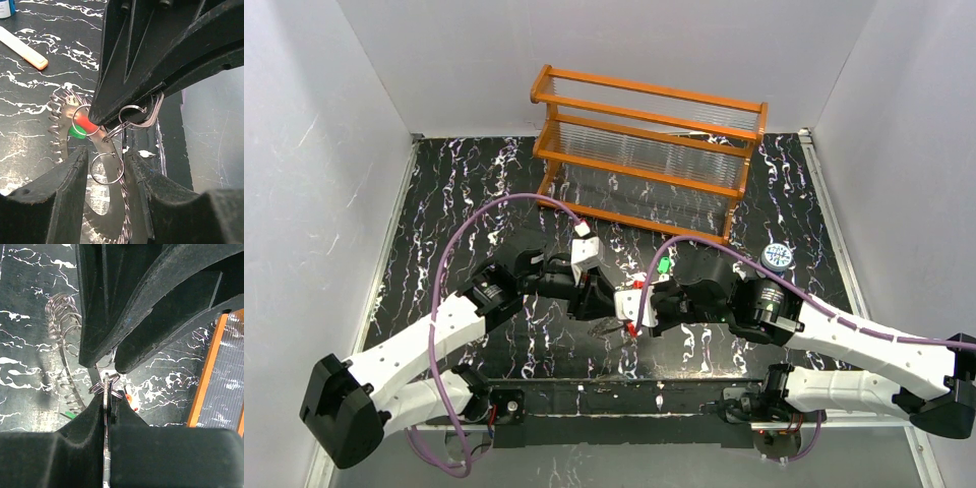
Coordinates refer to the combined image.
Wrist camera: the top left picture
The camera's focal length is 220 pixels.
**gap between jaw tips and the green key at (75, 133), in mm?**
223 millimetres

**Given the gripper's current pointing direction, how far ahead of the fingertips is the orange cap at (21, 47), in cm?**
27.8 centimetres

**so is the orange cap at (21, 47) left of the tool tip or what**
yep

